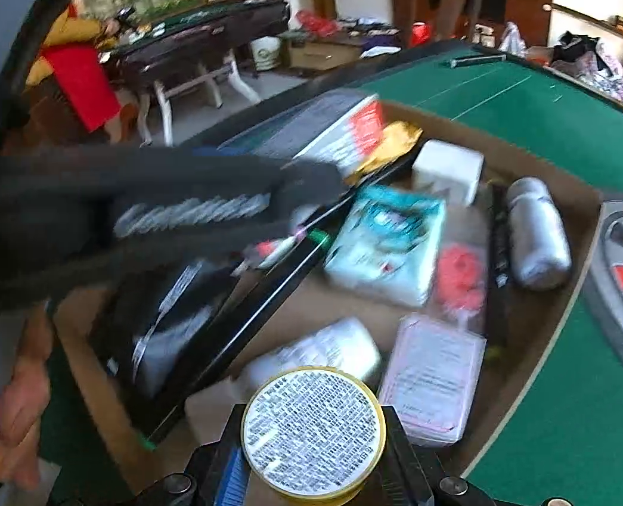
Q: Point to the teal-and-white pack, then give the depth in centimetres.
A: column 389, row 245, 19 cm
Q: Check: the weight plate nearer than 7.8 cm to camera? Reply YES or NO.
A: No weight plate in view, so I can't say.
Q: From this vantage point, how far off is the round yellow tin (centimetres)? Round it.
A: About 9 cm.
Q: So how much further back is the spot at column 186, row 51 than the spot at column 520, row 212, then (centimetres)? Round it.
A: That's about 117 cm.
